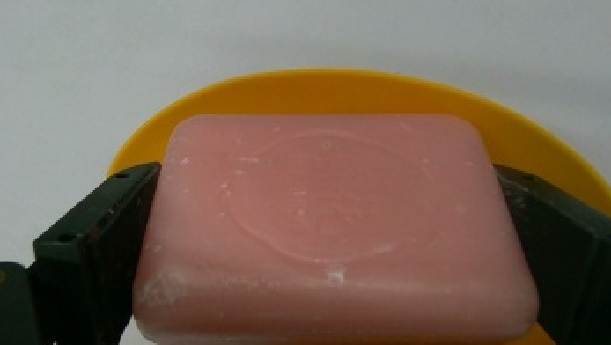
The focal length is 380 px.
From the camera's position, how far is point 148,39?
19.3cm

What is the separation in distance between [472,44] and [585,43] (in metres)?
0.04

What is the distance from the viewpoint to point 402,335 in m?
0.07

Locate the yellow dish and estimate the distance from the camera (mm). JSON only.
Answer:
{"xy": [530, 146], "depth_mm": 81}

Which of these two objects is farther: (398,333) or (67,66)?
(67,66)

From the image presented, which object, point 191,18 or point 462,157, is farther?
point 191,18

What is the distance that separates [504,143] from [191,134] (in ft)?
0.22

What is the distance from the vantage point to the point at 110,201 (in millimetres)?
74

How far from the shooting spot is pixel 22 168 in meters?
0.19

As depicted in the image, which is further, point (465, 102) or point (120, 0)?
point (120, 0)

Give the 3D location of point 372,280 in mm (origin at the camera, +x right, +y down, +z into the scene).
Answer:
(12, 19, 68)

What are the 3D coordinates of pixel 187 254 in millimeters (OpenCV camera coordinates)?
(-22, 15, 69)

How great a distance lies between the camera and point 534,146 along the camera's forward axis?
3.28 inches

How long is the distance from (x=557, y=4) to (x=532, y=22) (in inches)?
0.48

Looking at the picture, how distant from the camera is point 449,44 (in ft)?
0.53

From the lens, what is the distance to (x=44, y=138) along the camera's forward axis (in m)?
0.19

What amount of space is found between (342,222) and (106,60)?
178 mm

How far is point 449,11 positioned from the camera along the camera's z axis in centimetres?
16.6

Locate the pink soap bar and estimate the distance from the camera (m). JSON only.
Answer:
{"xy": [328, 222], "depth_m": 0.073}
